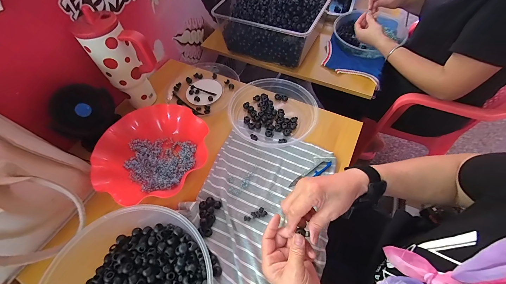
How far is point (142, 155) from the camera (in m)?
0.449
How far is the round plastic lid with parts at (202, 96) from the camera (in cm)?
62.2
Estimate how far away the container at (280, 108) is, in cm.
53.8
